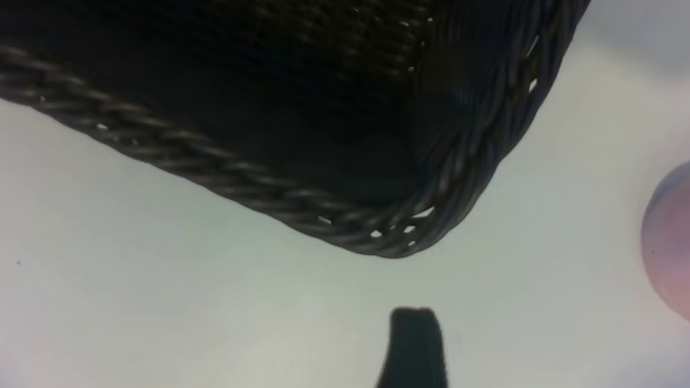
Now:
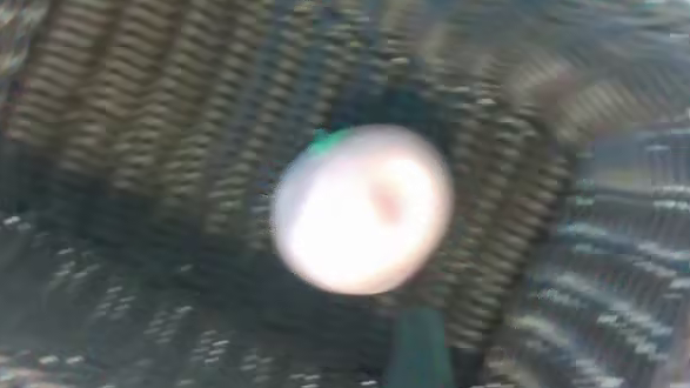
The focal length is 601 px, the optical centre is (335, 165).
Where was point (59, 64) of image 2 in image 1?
out of view
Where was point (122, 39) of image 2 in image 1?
out of view
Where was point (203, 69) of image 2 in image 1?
out of view
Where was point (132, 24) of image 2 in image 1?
out of view
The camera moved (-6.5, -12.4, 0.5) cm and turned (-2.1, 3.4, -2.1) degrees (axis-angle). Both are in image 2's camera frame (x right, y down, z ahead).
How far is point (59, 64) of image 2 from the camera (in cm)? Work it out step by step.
In image 1: out of view, so can't triangulate
Estimated depth: about 22.8 cm
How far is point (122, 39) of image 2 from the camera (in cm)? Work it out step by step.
In image 1: out of view, so can't triangulate
Estimated depth: about 22.7 cm
